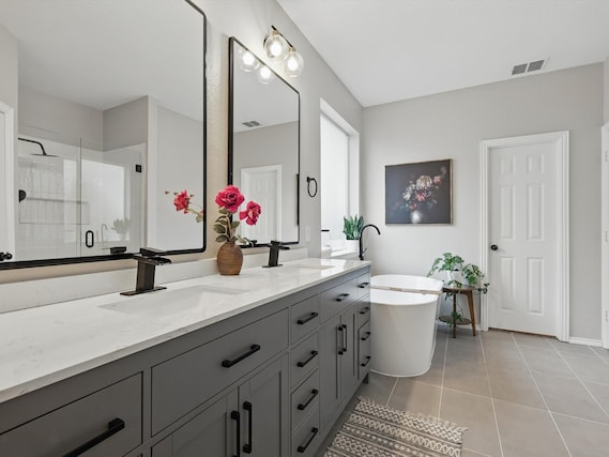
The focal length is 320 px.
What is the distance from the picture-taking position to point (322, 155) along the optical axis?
354 centimetres

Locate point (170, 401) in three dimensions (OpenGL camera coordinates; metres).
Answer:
(-0.32, -0.41, -0.75)

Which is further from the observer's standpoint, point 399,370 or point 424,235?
point 424,235

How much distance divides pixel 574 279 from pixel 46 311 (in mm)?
4140

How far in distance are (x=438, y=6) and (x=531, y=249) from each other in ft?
8.48

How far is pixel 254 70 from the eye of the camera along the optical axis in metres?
1.96

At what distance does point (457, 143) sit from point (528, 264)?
153 centimetres

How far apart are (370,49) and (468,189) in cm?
189

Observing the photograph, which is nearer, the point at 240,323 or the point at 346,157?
the point at 240,323

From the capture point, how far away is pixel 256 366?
1054 mm

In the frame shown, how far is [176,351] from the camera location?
77cm

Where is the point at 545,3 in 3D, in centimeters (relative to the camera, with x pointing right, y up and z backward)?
(173, 162, -228)

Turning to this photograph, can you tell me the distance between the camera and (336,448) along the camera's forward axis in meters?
1.64

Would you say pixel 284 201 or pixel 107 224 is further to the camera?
pixel 284 201

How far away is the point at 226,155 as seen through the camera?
1779 mm

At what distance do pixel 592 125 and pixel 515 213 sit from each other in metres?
1.05

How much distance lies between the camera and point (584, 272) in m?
3.14

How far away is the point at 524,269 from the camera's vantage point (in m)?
3.43

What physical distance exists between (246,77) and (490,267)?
128 inches

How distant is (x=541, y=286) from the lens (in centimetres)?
336

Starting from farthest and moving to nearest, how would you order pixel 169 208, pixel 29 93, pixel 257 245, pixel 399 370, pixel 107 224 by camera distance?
pixel 399 370
pixel 257 245
pixel 169 208
pixel 107 224
pixel 29 93

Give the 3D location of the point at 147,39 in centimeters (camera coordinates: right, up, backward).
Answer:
(-68, 81, -135)

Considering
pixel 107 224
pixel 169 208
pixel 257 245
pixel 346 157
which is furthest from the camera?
pixel 346 157
